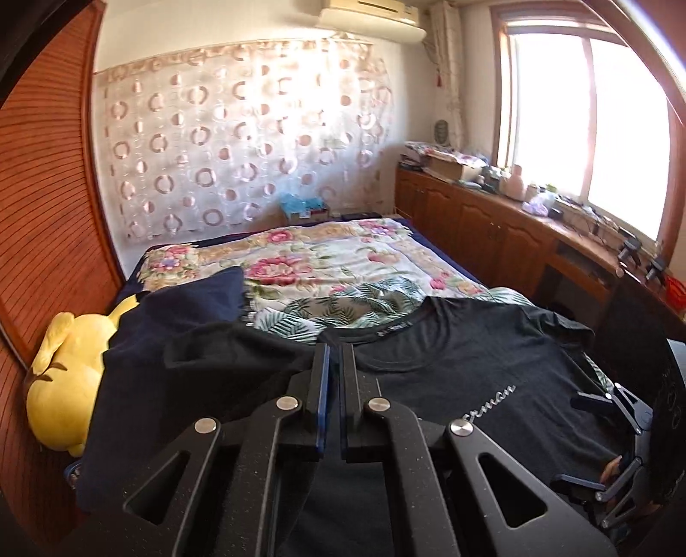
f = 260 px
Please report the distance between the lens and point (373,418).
approx. 0.07 metres
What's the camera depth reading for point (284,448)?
approx. 0.06 metres
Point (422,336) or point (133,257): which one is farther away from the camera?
point (133,257)
